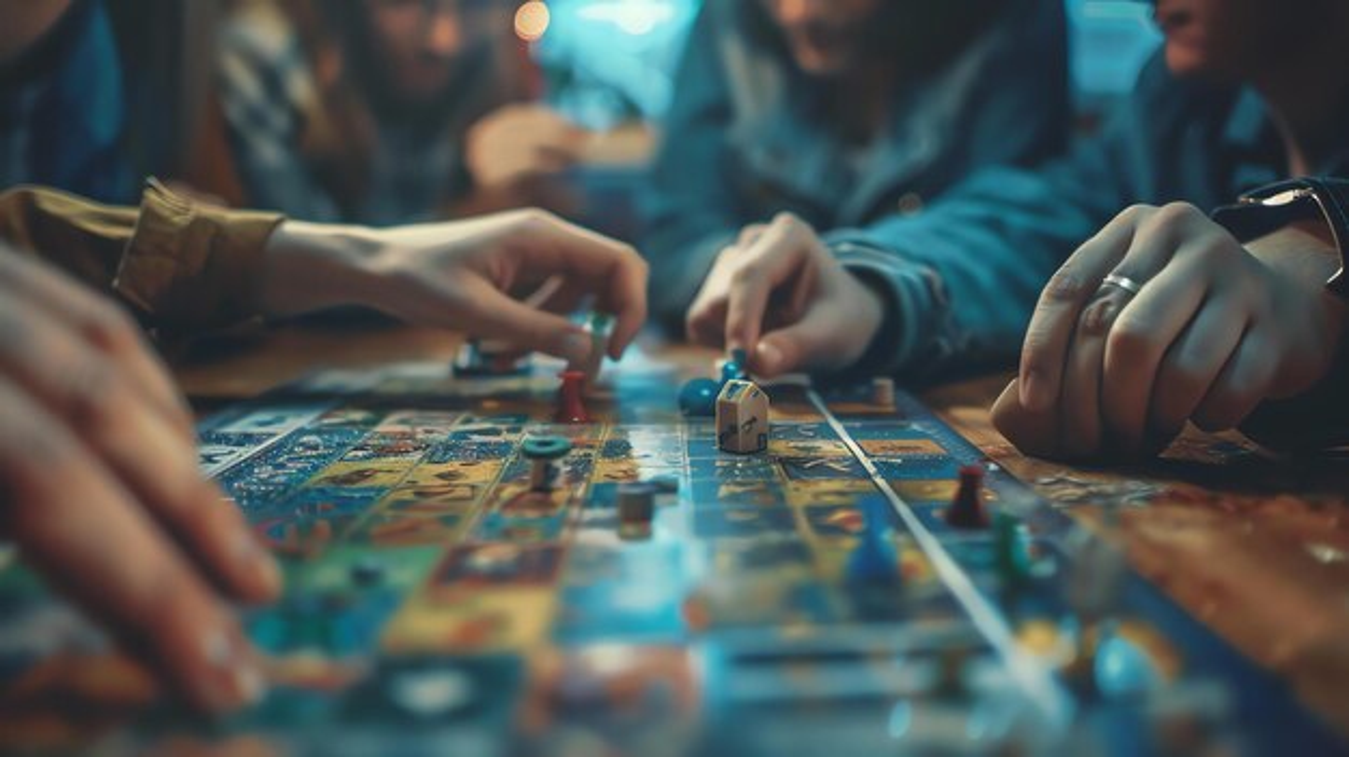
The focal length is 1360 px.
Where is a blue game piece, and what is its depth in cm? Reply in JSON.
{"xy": [873, 546], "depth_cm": 44.2}
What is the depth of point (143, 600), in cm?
35.8
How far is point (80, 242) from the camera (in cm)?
66.0
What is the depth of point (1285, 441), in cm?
57.3
